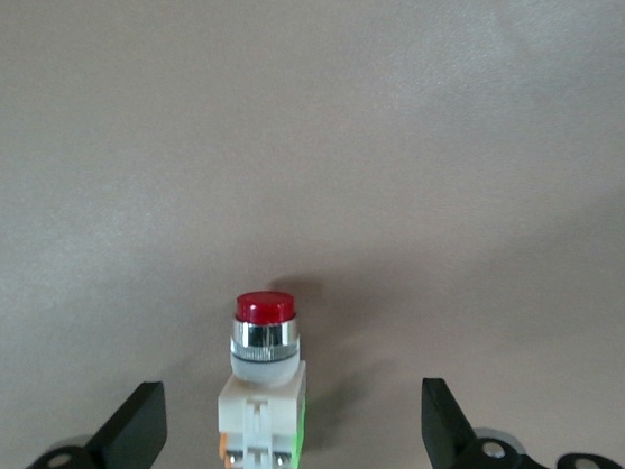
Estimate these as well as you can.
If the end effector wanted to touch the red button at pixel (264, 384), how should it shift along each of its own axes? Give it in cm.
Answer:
left: 1.3, then up: 0.0, then forward: 0.4
